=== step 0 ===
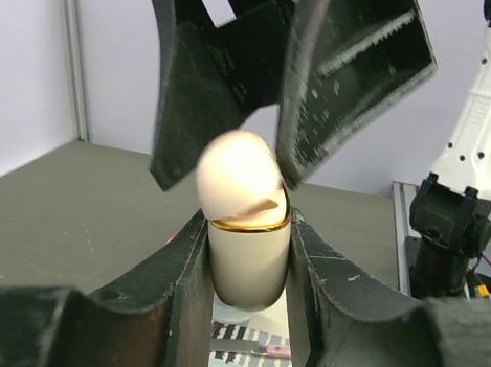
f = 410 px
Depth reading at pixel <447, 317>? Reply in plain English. Close to 3.4 centimetres.
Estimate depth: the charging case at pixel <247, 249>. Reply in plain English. Estimated at 11.1 centimetres.
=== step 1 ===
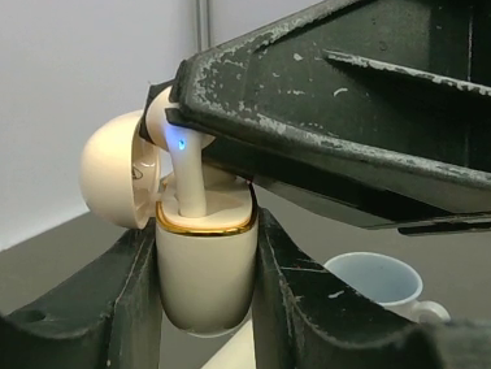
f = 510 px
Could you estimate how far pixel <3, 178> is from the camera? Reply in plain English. 71.9 centimetres, roughly.
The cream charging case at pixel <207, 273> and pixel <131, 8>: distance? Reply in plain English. Roughly 82.9 centimetres in a straight line.
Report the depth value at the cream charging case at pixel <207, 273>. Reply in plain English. Looks like 11.8 centimetres.
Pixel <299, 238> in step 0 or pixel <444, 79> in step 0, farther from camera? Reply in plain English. It's pixel <444, 79> in step 0.
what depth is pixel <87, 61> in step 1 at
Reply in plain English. Roughly 80.2 centimetres from the viewpoint.
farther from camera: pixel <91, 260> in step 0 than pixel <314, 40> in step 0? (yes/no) Yes.
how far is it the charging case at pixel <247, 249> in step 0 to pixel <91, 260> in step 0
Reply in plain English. 50.2 centimetres
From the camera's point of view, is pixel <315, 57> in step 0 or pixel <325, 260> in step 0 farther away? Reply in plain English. My answer is pixel <315, 57> in step 0.
